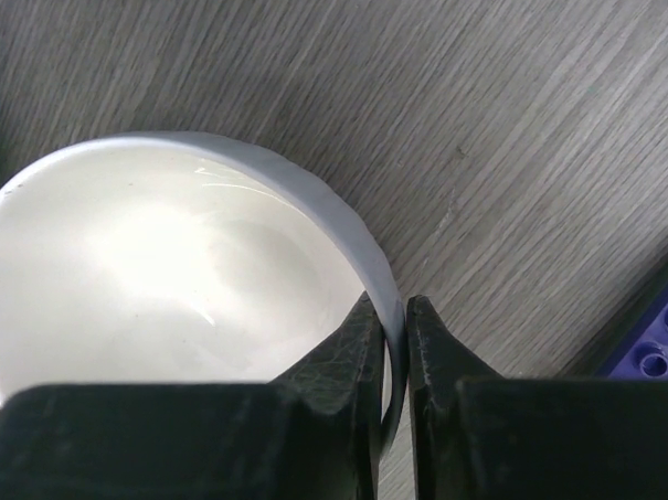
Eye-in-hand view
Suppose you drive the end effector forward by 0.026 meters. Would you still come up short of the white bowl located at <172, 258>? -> no
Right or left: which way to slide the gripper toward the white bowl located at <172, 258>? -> left
